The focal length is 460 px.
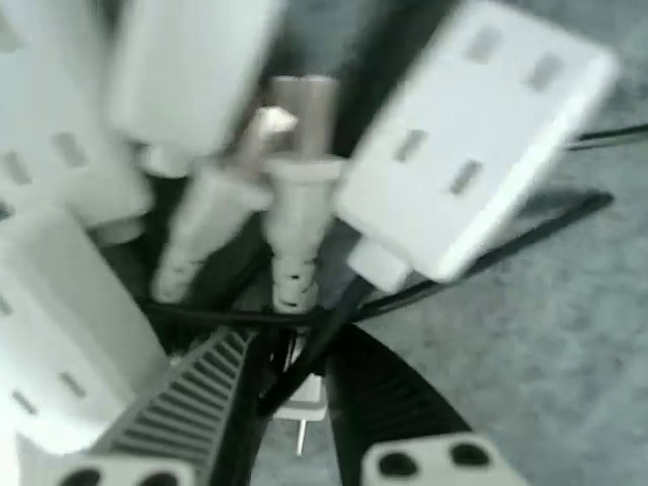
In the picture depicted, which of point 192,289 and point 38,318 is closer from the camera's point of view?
point 38,318

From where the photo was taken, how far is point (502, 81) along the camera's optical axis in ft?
0.28

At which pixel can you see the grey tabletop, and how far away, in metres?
(567,385), 0.137 metres

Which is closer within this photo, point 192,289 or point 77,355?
point 77,355

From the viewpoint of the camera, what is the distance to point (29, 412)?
0.348 feet

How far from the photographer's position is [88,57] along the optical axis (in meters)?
0.09

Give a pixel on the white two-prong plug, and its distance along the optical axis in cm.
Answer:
(295, 217), 10.4 cm

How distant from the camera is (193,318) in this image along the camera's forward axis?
12.2cm

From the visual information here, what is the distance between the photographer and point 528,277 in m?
0.12

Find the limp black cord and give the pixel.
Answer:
(476, 265)

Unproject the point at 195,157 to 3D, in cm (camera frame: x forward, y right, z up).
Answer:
(9.8, -2.7, 1.9)

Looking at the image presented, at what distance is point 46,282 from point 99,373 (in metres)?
0.02

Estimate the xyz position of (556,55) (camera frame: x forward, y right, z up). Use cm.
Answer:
(8.3, 4.3, 3.5)

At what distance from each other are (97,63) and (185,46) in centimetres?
2.0

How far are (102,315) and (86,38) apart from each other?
2.27 inches

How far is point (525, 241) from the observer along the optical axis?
0.11 meters

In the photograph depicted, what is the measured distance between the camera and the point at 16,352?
0.10m

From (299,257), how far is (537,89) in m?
0.06

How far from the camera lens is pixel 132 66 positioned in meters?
0.09
